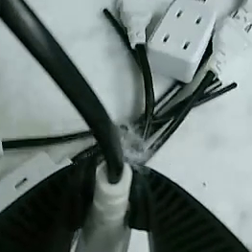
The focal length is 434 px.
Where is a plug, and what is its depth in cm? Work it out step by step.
Pixel: (101, 249)
Opposite edges: (86, 217), (127, 226)
Size in pixels = sqrt((127 - 86)**2 + (226 - 217)**2) = 42 px
True size ~ 1.2 cm
Depth = focal length * true size / size in pixels = 434 * 1.2 / 42 = 12.4 cm
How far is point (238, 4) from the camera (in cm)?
29.3
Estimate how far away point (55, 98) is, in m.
0.24
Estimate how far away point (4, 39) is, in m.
0.26
